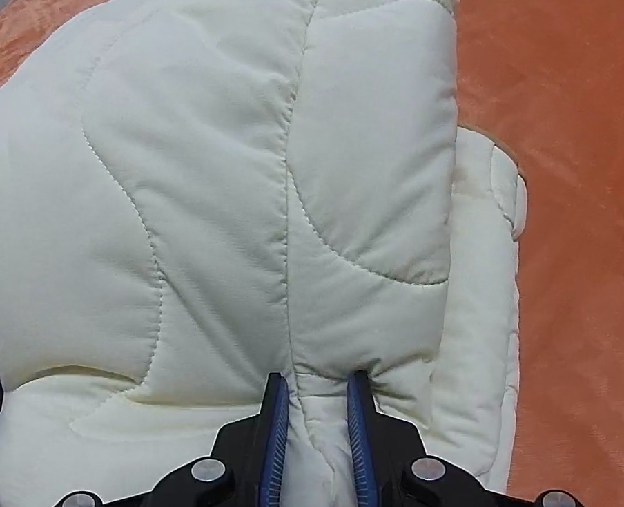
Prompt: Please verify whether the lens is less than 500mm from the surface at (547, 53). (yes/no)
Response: yes

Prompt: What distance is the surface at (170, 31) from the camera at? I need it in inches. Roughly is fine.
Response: 5in

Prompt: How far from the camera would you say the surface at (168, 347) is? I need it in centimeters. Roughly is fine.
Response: 12cm

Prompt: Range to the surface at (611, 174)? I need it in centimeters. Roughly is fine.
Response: 22cm

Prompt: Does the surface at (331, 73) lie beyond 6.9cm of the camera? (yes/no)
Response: yes

